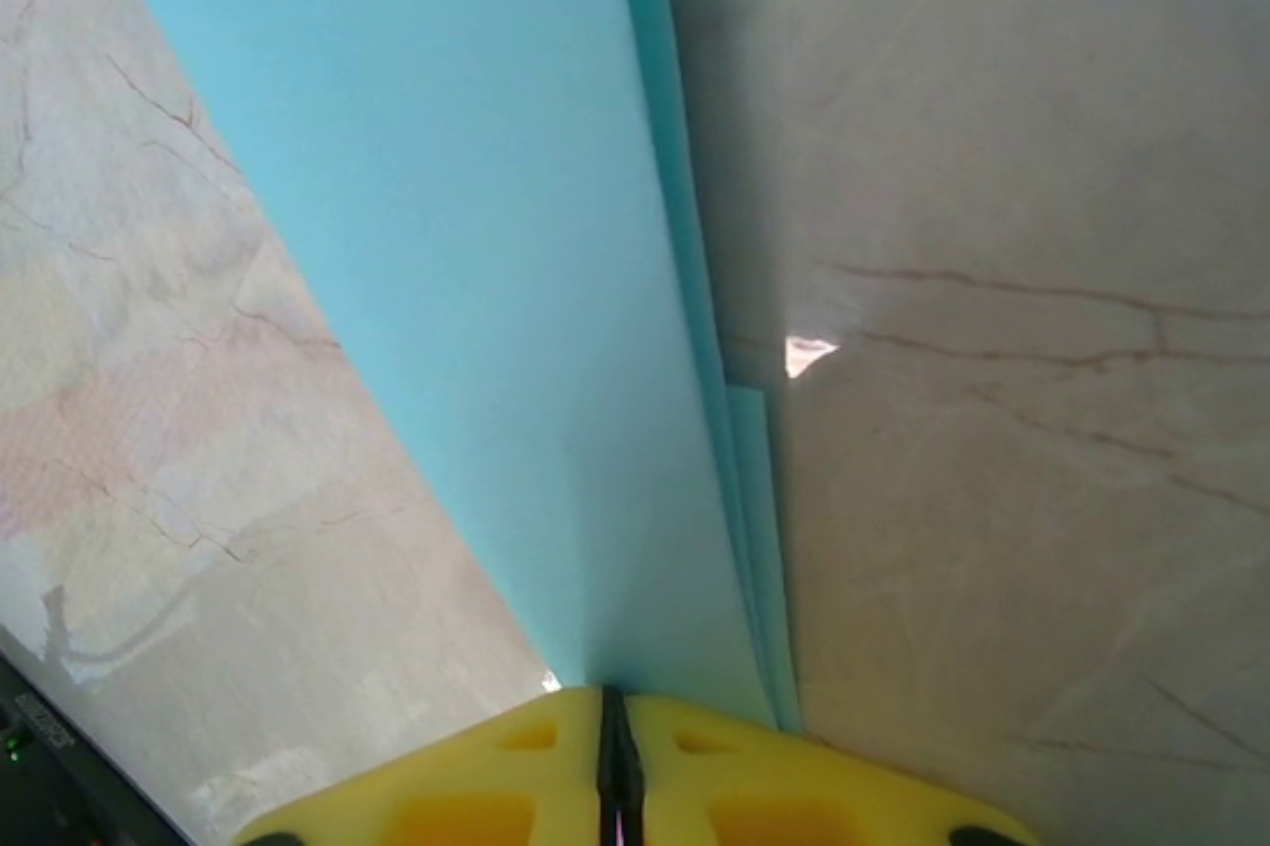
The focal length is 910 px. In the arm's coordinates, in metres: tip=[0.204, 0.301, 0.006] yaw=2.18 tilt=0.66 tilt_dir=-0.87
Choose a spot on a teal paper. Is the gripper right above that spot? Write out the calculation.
Teal paper: pixel (397, 15)
Spot straight below the gripper: (632, 725)
Gap right in the image ≈ -0.019 m
Gap up in the image ≈ 0.067 m
Image right, in the arm's axes = (cos(yaw), sin(yaw)) = (cos(2.18), sin(2.18)) = (-0.572, 0.820)
Image up, in the arm's axes = (-sin(yaw), cos(yaw)) = (-0.820, -0.572)
Move = gap right · image right + gap up · image up = -0.019 · (-0.572, 0.820) + 0.067 · (-0.820, -0.572) = (-0.044, -0.054) m
New position = tip + move = (0.204, 0.301) + (-0.044, -0.054) = (0.160, 0.247) m
Length of the move = √((-0.044)² + (-0.054)²) = 0.070 m
Lined up (within 0.02 m)? 0.070 ≥ 0.02, so no
